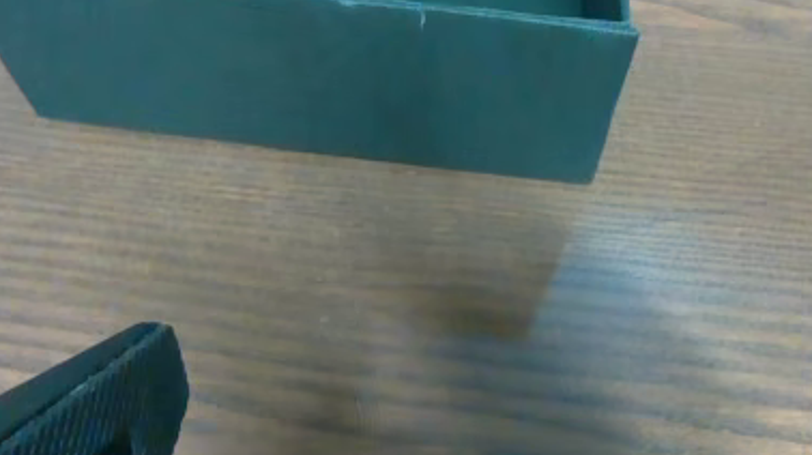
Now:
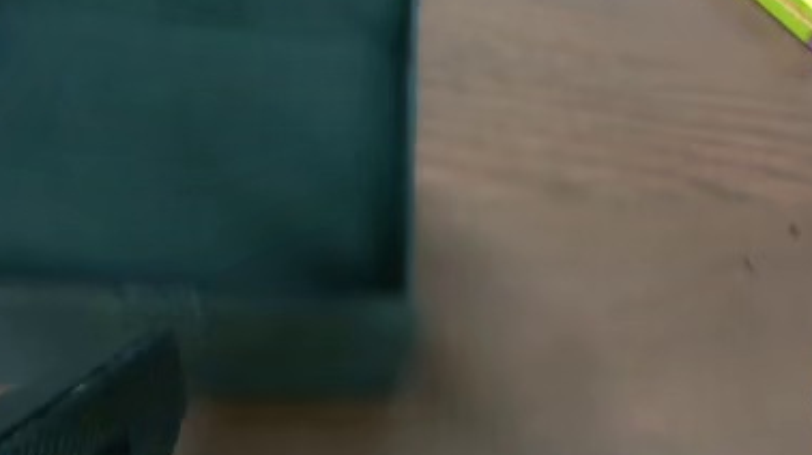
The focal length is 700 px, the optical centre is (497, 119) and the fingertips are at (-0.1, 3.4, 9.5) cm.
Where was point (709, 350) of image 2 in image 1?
out of view
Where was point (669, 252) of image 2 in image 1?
out of view
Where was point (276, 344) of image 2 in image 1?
[489, 73]
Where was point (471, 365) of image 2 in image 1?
[668, 165]
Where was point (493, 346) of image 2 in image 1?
[690, 151]
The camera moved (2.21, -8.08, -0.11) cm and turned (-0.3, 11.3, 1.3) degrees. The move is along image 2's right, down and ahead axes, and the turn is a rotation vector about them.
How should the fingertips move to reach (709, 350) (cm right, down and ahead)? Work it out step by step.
Same point in image 1: out of view, so can't triangulate
Estimated depth ≈ 29.9 cm
Right of the camera = (x − centre x) × depth / focal length = (709 − 497) × 29.9 / 700 = 9.1 cm
Down from the camera = (y − centre y) × depth / focal length = (350 − 119) × 29.9 / 700 = 9.9 cm
Offset = (right, down, depth) − fingertips = (9.1, 9.9, 29.9) − (-0.1, 3.4, 9.5) = (9.2, 6.5, 20.4) cm
Would the fingertips close on that exact spot? no
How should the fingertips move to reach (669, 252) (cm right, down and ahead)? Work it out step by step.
Same point in image 1: out of view, so can't triangulate
Estimated depth ≈ 32.7 cm
Right of the camera = (x − centre x) × depth / focal length = (669 − 497) × 32.7 / 700 = 8.0 cm
Down from the camera = (y − centre y) × depth / focal length = (252 − 119) × 32.7 / 700 = 6.2 cm
Offset = (right, down, depth) − fingertips = (8.0, 6.2, 32.7) − (-0.1, 3.4, 9.5) = (8.1, 2.8, 23.2) cm
Would the fingertips close on that exact spot? no
